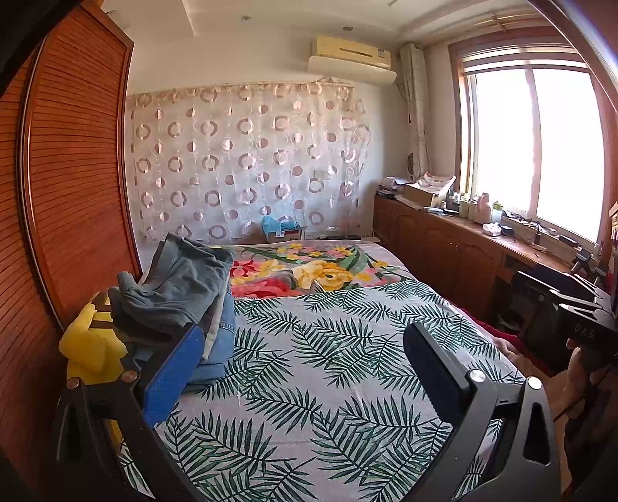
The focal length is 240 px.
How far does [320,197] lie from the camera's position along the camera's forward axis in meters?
2.252

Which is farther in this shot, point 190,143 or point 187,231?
point 187,231

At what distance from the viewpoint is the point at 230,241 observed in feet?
7.243

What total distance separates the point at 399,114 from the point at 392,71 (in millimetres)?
526

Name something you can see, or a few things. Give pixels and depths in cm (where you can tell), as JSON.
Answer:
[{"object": "yellow plush toy", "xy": [93, 348]}, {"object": "bed", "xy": [328, 367], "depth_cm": 35.9}, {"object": "floral blanket", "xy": [309, 270], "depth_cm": 125.3}, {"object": "wooden wardrobe", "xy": [70, 174]}]

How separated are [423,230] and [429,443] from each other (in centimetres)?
179.6

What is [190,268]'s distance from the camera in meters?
0.364

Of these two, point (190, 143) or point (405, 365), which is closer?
point (405, 365)

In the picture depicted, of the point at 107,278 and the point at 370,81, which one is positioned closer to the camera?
the point at 107,278

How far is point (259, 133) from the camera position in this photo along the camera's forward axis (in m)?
1.888

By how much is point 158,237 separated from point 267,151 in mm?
1316

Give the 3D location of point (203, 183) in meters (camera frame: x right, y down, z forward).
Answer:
(-0.893, -0.688, 1.940)

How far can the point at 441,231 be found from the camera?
1554mm

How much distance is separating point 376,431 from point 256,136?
2174 mm

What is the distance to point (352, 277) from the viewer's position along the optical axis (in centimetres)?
120.8

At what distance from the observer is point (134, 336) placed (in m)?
0.260

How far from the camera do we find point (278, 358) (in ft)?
1.240

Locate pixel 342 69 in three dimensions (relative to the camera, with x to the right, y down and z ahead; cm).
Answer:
(36.4, -177.5, 168.3)
